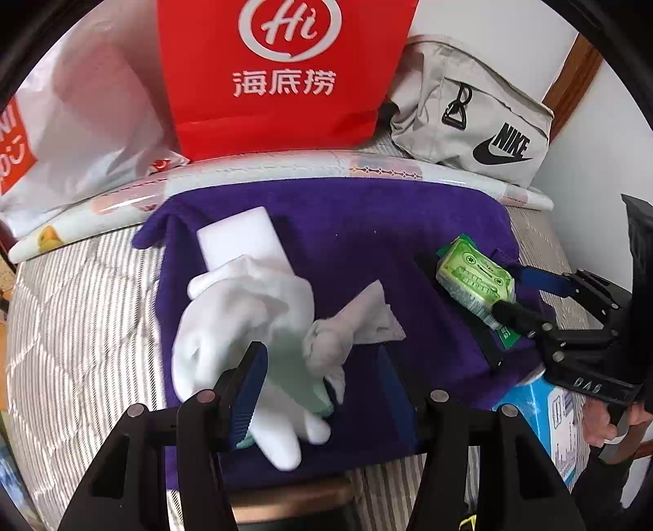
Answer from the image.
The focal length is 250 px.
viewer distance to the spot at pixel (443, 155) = 0.258 m
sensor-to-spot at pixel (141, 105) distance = 0.149 m
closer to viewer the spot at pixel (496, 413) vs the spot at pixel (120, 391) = the spot at pixel (496, 413)
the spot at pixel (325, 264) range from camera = 0.201 m
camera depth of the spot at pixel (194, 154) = 0.227 m
